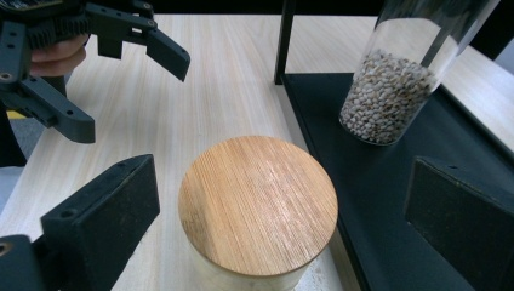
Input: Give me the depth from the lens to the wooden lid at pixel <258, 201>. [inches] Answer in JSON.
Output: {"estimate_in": 5.9}
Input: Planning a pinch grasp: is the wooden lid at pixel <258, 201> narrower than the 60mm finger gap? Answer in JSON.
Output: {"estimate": false}
